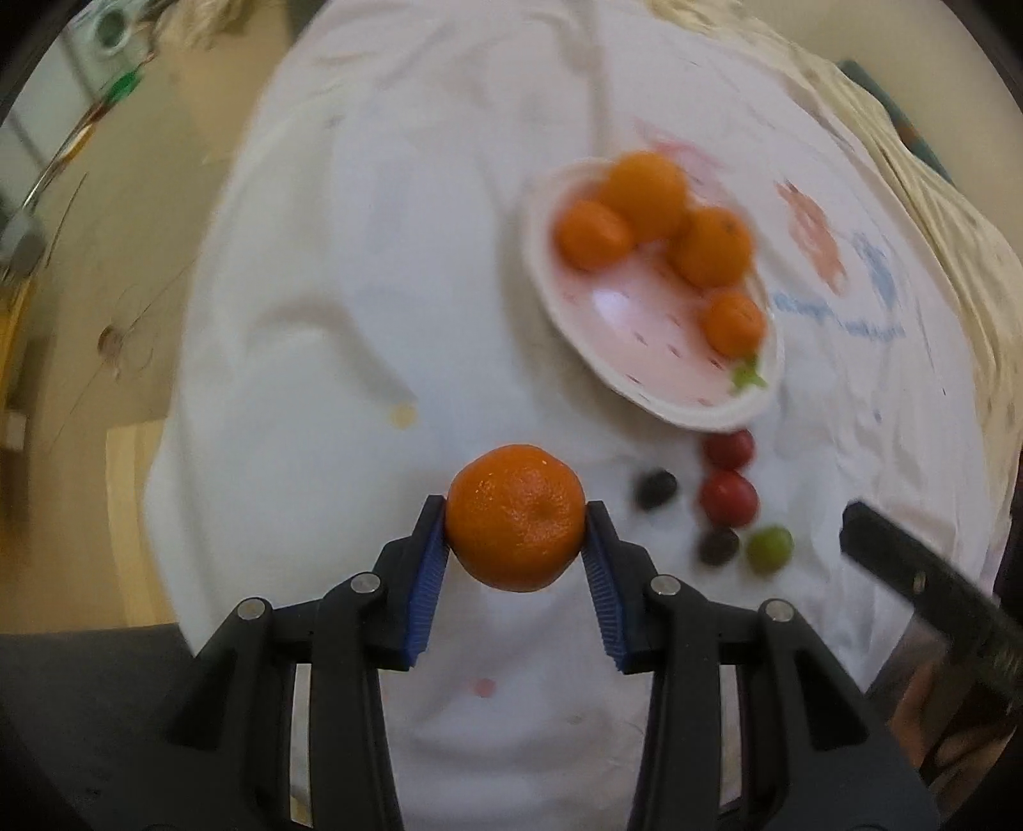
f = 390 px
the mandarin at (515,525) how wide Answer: Approximately 39 millimeters.
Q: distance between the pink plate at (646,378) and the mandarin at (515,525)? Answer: Approximately 148 millimeters.
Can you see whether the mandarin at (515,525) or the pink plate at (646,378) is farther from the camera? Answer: The pink plate.
